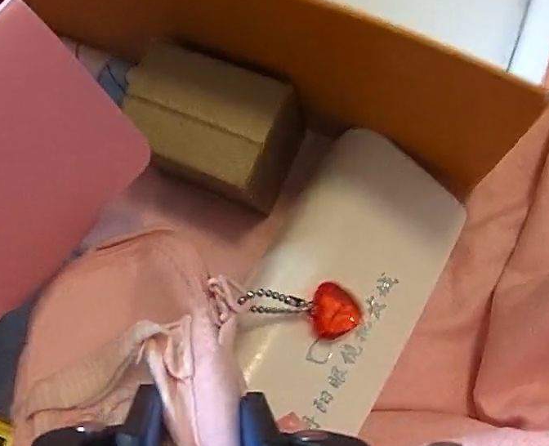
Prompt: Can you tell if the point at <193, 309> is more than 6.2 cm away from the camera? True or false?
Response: true

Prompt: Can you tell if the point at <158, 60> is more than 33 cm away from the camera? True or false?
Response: false

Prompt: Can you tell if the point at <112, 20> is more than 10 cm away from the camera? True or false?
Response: true

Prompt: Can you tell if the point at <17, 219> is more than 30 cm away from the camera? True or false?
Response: false

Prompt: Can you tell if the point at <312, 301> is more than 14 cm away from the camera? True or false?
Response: true

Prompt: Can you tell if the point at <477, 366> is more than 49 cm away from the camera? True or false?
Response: false

